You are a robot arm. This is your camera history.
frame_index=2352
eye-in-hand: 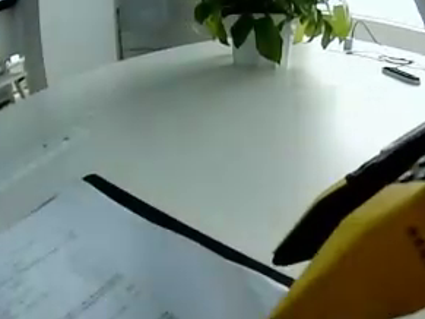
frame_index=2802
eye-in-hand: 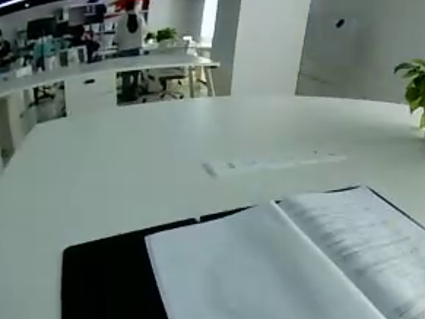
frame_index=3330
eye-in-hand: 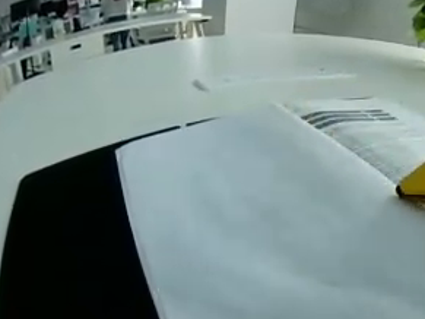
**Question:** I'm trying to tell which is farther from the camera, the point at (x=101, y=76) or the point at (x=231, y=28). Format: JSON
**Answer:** {"result": "point at (x=231, y=28)"}

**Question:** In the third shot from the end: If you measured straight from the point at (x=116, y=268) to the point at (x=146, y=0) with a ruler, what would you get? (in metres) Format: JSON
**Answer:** {"result_m": 3.299}

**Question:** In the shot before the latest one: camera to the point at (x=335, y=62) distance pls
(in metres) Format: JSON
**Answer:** {"result_m": 3.210}

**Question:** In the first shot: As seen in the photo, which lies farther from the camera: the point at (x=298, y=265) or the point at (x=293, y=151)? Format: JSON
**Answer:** {"result": "point at (x=293, y=151)"}

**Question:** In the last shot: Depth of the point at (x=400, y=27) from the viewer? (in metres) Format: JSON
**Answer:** {"result_m": 2.259}

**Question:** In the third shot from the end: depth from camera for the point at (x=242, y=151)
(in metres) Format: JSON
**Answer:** {"result_m": 0.305}

